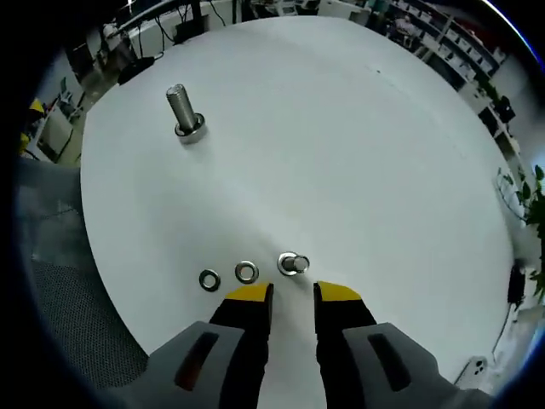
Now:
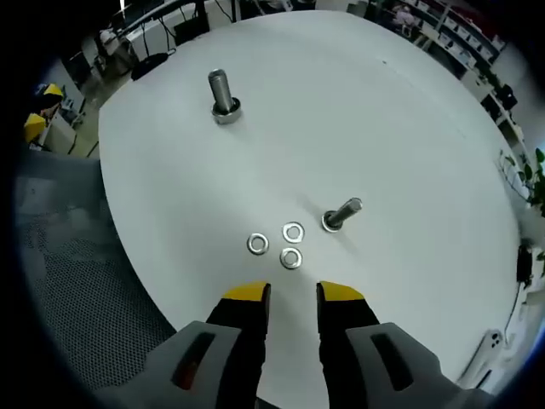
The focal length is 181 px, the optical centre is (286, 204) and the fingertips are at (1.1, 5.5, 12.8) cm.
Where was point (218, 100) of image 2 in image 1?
[180, 119]
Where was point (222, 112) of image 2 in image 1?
[185, 131]
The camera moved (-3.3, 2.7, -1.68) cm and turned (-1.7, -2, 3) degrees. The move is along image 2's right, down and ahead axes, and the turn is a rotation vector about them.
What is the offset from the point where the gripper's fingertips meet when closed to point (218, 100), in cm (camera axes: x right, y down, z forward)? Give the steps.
In image 1: (180, 119)
Lens distortion: too large to triangulate
Depth ≈ 16.6 cm
Right of the camera ≈ -7.5 cm
Down from the camera ≈ -11.4 cm
From the fingertips = (right, down, depth) - fingertips = (-7.5, -11.4, 16.6) - (1.1, 5.5, 12.8) = (-8.6, -16.9, 3.8) cm
Between the fingers? no
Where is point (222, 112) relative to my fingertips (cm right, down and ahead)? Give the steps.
In image 1: (185, 131)
Lens distortion: too large to triangulate
Depth ≈ 17.9 cm
Right of the camera ≈ -7.3 cm
Down from the camera ≈ -10.5 cm
From the fingertips = (right, down, depth) - fingertips = (-7.3, -10.5, 17.9) - (1.1, 5.5, 12.8) = (-8.4, -16.0, 5.1) cm
Between the fingers? no
